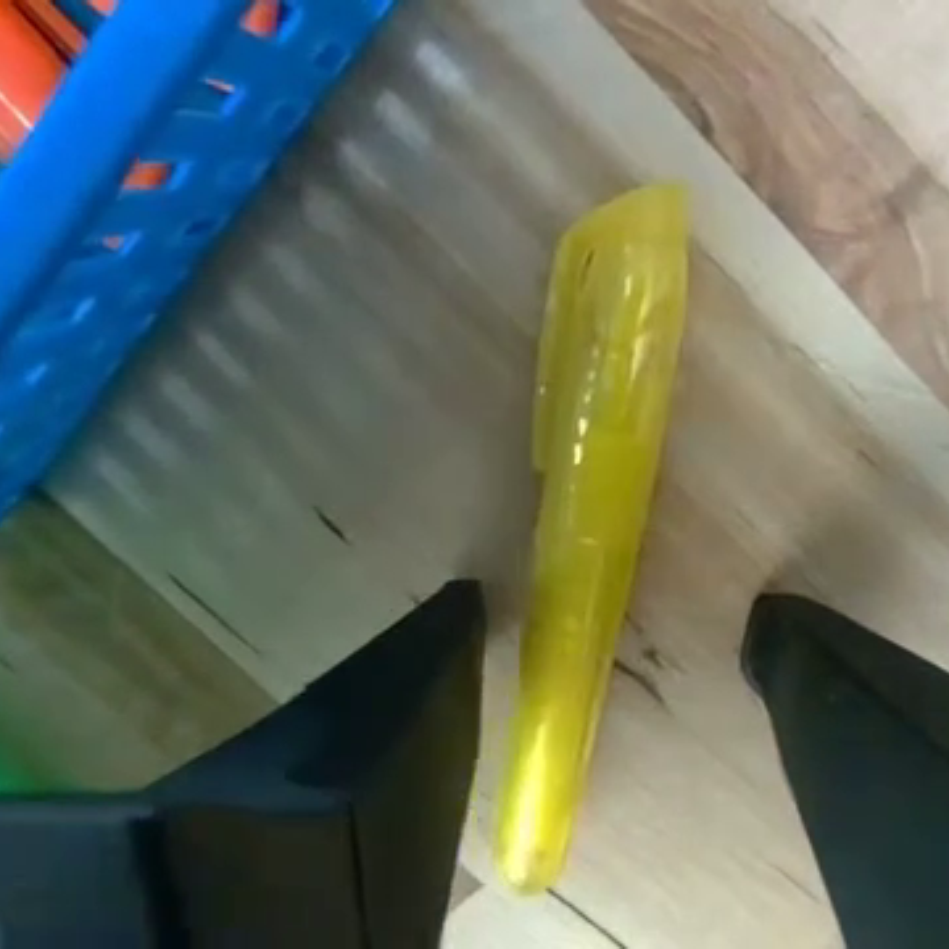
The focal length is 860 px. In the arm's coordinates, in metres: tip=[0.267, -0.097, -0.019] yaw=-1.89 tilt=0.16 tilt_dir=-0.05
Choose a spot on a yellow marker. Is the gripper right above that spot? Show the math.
Yellow marker: pixel (589, 528)
Spot straight below the gripper: (646, 625)
Error right in the image ≈ -0.007 m
Error up in the image ≈ 0.016 m
Image right, in the arm's axes = (cos(yaw), sin(yaw)) = (cos(-1.89), sin(-1.89)) = (-0.314, -0.949)
Image up, in the arm's axes = (-sin(yaw), cos(yaw)) = (0.949, -0.314)
Move = error right × image right + error up × image up = -0.007 × (-0.314, -0.949) + 0.016 × (0.949, -0.314) = (0.017, 0.002) m
New position = tip + move = (0.267, -0.097) + (0.017, 0.002) = (0.284, -0.095) m
Distance to move = √(0.017² + 0.002²) = 0.017 m
Lined up (within 0.02 m)? 0.017 < 0.02, so yes
